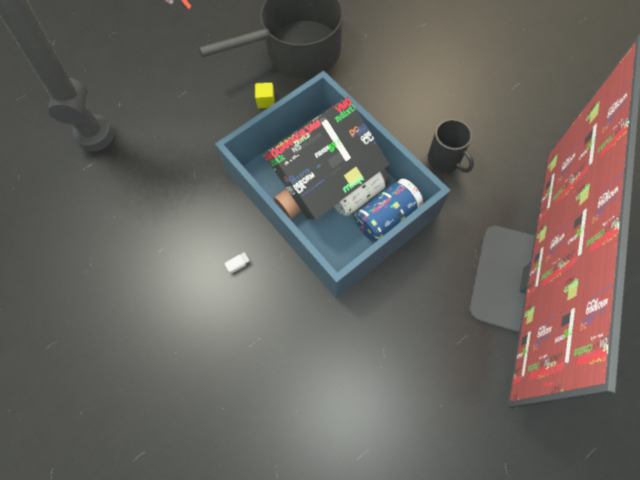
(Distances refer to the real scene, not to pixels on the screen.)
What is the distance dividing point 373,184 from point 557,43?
2.210 ft

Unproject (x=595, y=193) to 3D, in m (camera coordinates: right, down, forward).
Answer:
(0.413, -0.070, 0.716)

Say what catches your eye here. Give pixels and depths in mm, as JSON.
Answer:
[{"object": "jar", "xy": [388, 209], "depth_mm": 989}, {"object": "mug", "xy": [451, 138], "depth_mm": 1110}]

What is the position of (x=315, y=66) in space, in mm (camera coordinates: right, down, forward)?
(-11, -433, 1194)

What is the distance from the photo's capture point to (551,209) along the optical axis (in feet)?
2.951

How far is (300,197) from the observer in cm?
93.3

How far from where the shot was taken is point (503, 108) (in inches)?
46.28

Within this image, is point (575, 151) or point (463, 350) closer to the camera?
point (575, 151)

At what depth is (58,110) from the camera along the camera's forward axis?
1.021 meters

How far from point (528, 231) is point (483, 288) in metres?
0.177

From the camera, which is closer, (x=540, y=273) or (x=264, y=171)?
(x=540, y=273)

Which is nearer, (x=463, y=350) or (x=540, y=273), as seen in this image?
(x=540, y=273)

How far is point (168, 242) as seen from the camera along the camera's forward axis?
1064 millimetres

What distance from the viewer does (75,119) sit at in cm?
105.2

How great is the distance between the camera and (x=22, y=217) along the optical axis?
3.599 feet

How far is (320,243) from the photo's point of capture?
1050mm

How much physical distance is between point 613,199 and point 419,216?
0.360 meters

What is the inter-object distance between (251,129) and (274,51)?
10.38 inches
